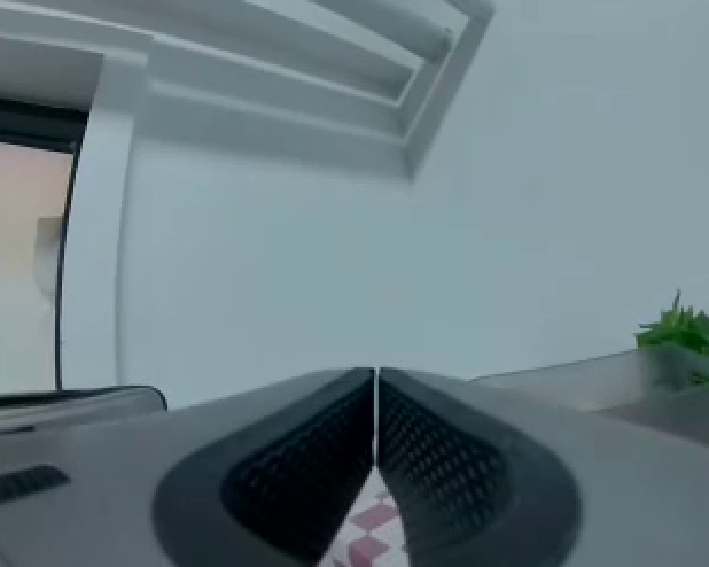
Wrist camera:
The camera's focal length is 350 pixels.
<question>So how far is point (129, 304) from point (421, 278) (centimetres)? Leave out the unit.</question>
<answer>82.5</answer>
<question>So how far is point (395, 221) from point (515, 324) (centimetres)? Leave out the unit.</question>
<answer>48.7</answer>
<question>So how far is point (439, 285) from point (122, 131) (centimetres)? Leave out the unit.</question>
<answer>97.3</answer>
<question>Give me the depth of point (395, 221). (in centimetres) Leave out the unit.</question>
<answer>110.9</answer>
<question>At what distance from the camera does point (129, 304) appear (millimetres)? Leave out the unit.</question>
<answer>671</answer>
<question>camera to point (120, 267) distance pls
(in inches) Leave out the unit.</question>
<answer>26.2</answer>
